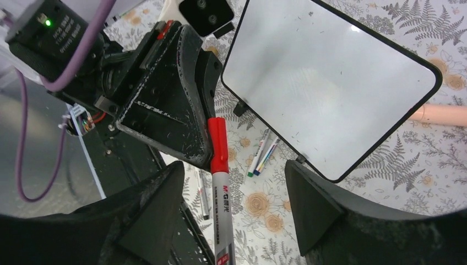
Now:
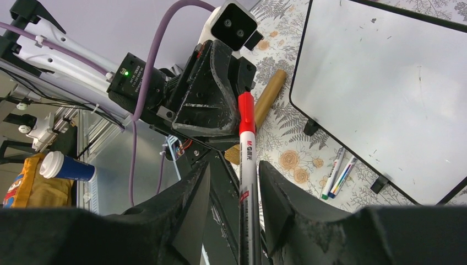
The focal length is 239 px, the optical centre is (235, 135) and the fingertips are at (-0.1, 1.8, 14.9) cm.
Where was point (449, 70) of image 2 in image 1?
[363, 69]
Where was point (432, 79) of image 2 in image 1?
[350, 74]
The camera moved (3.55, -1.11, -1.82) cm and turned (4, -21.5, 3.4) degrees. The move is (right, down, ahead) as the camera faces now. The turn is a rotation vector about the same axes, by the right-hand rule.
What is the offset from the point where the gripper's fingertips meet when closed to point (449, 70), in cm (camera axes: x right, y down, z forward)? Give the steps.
Match in image 1: (363, 69)
Lens distortion: small
With the camera's turn undone = (363, 69) rotated by (-4, 21.5, -3.4) degrees = (505, 54)
Shift in x = 505 − 449 = 56 px
Pixels from centre = 505 − 235 = 270 px
Depth = (focal length × move right − pixels from centre × move ahead) / shift = (239 × 3.55 − 270 × (-1.82)) / 56 = (848.45 − (-491.4)) / 56 = 1339.85 / 56 = 23.9 cm
Right of the camera ≈ 21.7 cm
Down from the camera ≈ -6.5 cm
From the fingertips = (right, down, depth) − fingertips = (21.7, -6.5, 23.9) − (-0.1, 1.8, 14.9) = (21.8, -8.3, 9.0) cm
Is that point where the fingertips would close? no
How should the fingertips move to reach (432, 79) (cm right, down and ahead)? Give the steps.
Match in image 1: (350, 74)
Lens distortion: small
With the camera's turn undone = (350, 74) rotated by (-4, 21.5, -3.4) degrees = (483, 64)
Shift in x = 483 − 432 = 51 px
Pixels from centre = 483 − 235 = 248 px
Depth = (focal length × move right − pixels from centre × move ahead) / shift = (239 × 3.55 − 248 × (-1.82)) / 51 = (848.45 − (-451.36)) / 51 = 1299.81 / 51 = 25.5 cm
Right of the camera ≈ 21.3 cm
Down from the camera ≈ -6.1 cm
From the fingertips = (right, down, depth) − fingertips = (21.3, -6.1, 25.5) − (-0.1, 1.8, 14.9) = (21.4, -7.9, 10.6) cm
Is that point where the fingertips would close? no
